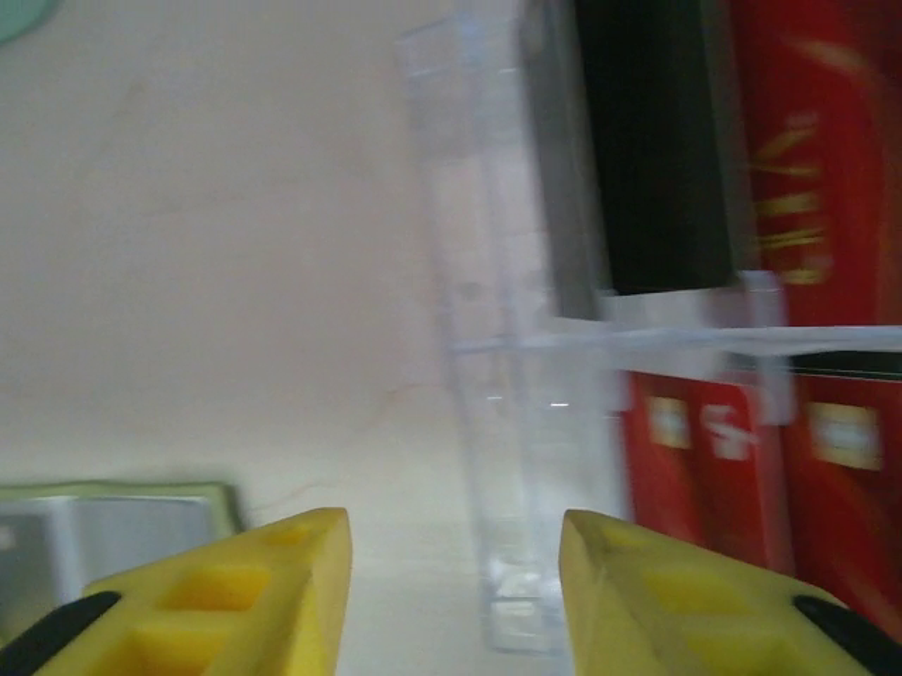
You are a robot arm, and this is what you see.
**Question:** The red cards seen at (818,466) relative to the end effector axis, up/down, as seen from the wrist camera? Use a full sentence.
**Answer:** From the hand camera's perspective, the red cards seen at (818,466) are offset from the gripper centerline by 0.007 metres up.

**Question:** how far ahead of the gripper tips is the red cards seen at (818,466) along its axis
Use a full sentence.
**Answer:** Measured along the approach axis, the fingertips are short of the red cards seen at (818,466) by 0.010 metres.

**Question:** How far laterally do the gripper fingers have to travel to be aligned with the red cards seen at (818,466)? Use a full sentence.
**Answer:** I need to move sideways to line up with the red cards seen at (818,466), and the move is 0.066 metres to the right.

